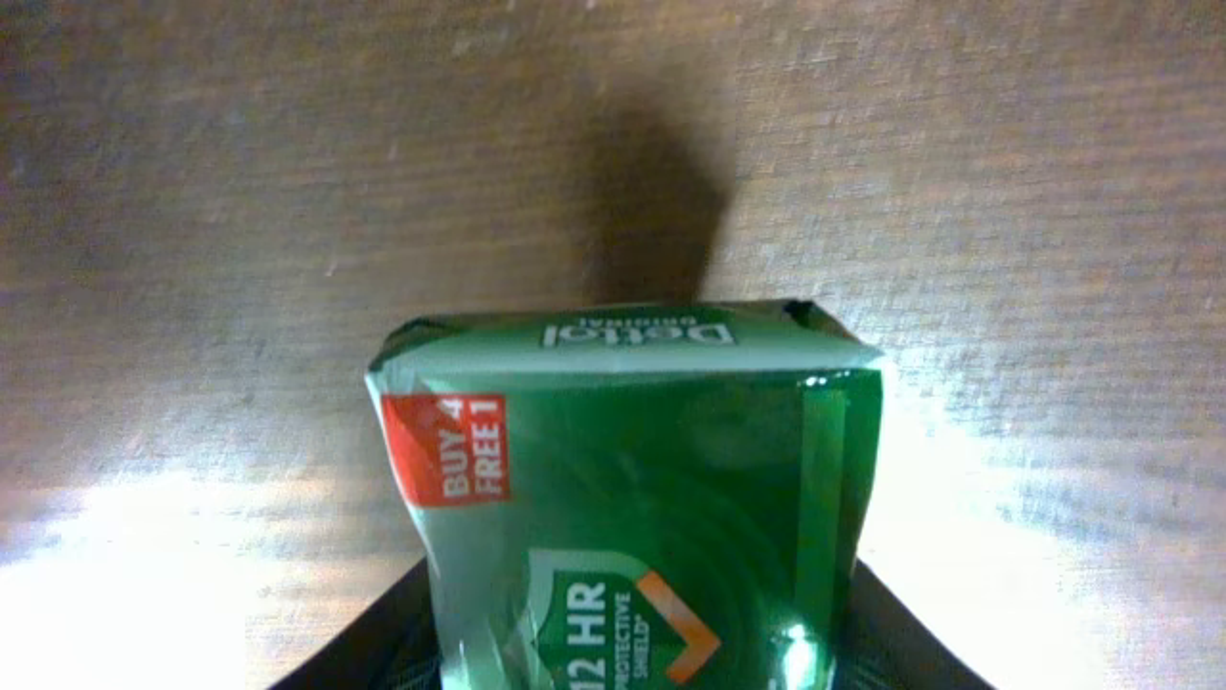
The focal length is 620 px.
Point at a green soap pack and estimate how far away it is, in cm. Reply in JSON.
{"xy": [633, 443], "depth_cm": 6.1}
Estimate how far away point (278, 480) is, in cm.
11.5
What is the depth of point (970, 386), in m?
0.106
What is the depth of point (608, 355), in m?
0.060
